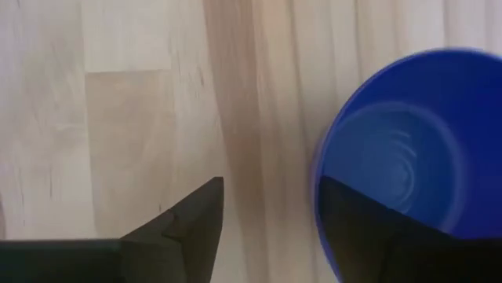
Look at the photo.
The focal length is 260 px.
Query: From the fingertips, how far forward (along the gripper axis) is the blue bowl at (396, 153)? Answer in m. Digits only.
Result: 0.03
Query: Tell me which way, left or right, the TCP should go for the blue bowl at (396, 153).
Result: right
